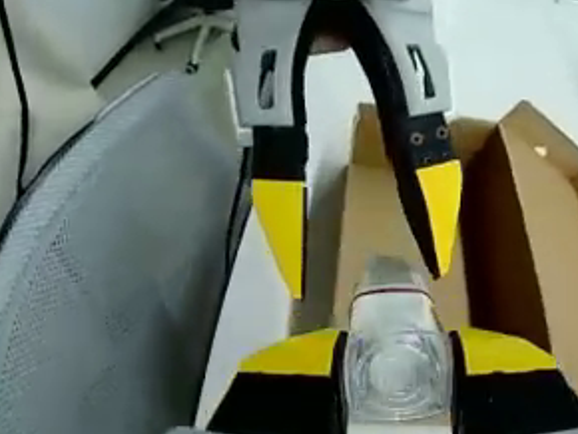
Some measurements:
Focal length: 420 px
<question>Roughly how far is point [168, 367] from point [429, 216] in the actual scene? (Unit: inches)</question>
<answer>11.9 in</answer>
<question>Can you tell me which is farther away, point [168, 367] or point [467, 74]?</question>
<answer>point [467, 74]</answer>
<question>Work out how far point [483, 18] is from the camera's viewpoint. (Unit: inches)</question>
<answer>29.5 in</answer>
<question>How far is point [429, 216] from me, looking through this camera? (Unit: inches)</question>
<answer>6.5 in</answer>
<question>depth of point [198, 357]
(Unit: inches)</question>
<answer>15.8 in</answer>
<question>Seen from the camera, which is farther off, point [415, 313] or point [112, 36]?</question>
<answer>point [112, 36]</answer>
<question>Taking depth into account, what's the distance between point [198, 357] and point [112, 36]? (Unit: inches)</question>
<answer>76.8 in</answer>
